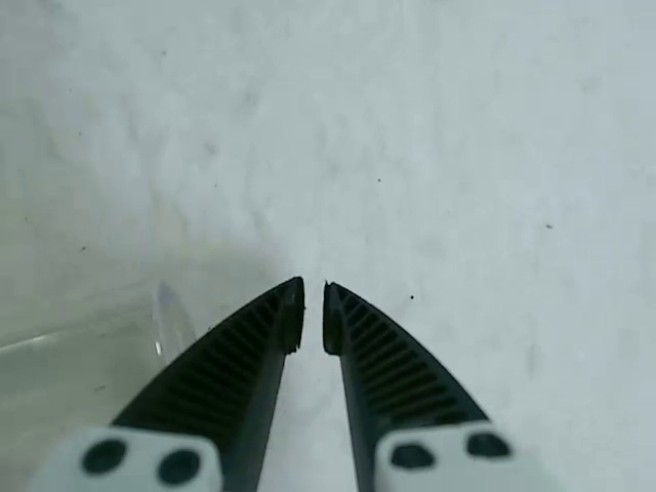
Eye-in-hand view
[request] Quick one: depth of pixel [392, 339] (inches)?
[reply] 4.3
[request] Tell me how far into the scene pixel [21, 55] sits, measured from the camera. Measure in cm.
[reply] 14.2
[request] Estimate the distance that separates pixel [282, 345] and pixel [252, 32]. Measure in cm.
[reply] 10.2
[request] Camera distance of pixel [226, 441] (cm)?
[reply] 8.0
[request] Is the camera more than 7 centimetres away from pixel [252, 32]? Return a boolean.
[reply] true
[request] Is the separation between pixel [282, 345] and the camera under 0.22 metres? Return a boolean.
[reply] true
